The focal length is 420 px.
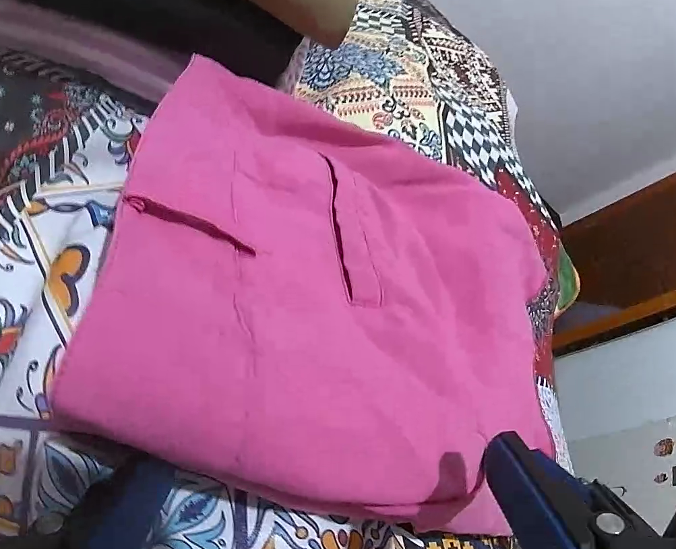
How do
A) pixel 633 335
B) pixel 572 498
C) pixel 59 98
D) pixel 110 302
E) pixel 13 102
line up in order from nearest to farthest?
pixel 572 498, pixel 110 302, pixel 13 102, pixel 59 98, pixel 633 335

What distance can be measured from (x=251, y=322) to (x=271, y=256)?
3.2 centimetres

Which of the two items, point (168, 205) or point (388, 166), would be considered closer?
point (168, 205)

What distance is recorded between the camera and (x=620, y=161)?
183.2 centimetres

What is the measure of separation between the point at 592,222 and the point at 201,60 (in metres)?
2.444

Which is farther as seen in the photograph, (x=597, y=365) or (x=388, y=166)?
(x=597, y=365)

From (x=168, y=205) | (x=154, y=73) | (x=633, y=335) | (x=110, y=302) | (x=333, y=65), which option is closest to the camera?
(x=110, y=302)

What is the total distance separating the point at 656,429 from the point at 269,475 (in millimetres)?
1050

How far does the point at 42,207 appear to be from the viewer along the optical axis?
159 mm

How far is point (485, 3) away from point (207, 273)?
1.667m

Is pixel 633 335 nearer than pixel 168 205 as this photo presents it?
No

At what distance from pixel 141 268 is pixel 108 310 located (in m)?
0.017

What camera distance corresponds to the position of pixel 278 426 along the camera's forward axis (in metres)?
0.105

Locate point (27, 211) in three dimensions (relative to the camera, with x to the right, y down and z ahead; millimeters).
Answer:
(-144, -34, 153)

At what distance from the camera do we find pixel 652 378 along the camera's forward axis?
1.027 metres

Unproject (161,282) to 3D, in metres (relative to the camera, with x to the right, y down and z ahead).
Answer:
(-0.048, 0.001, 0.106)

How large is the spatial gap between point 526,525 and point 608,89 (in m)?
2.061

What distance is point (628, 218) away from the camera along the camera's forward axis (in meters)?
1.861

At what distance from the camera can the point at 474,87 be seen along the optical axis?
52.2 cm

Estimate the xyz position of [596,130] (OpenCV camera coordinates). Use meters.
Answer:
(1.286, -0.764, 1.700)

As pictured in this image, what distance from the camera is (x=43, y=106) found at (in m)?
0.162

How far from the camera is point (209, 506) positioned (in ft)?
0.347

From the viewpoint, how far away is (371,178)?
0.750 ft
